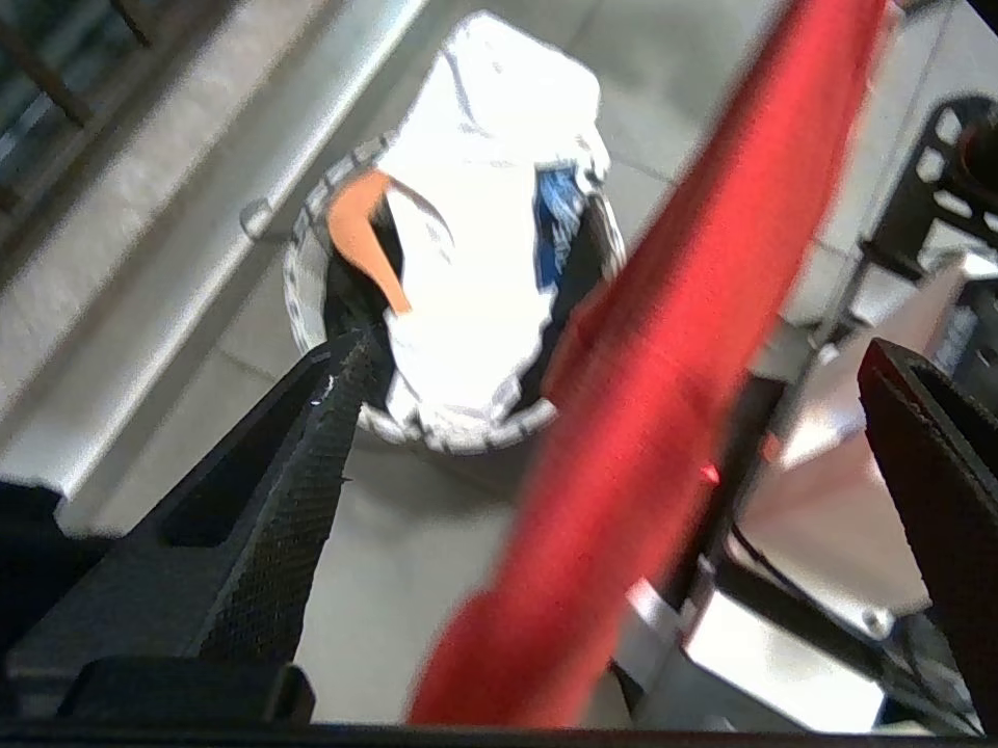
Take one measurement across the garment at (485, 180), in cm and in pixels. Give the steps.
Real size ≈ 43.2 cm
Edges: (398, 421), (537, 41)
Apparent size = sqrt((537 - 398)^2 + (421 - 41)^2) = 405 px
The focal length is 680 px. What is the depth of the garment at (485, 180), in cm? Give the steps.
Depth = focal length * real size / apparent size = 680 * 43.2 / 405 = 72.5 cm
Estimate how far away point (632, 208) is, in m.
1.144
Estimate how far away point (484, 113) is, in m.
0.713
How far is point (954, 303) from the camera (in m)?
0.327
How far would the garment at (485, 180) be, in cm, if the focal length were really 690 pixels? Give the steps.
Depth = focal length * real size / apparent size = 690 * 43.2 / 405 = 73.6 cm
